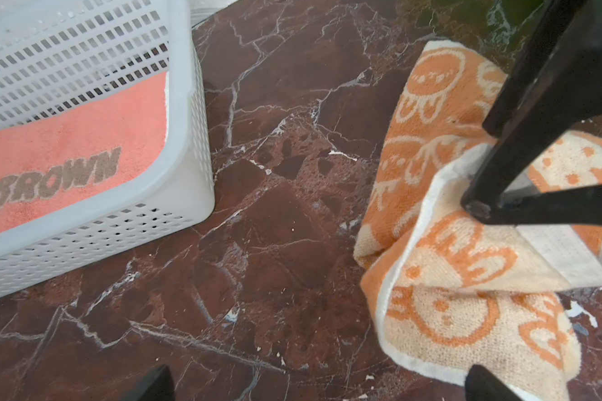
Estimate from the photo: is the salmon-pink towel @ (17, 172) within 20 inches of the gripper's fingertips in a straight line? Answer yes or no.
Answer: yes
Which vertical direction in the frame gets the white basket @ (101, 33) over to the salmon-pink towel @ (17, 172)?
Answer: down
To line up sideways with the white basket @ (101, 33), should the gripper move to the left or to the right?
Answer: left
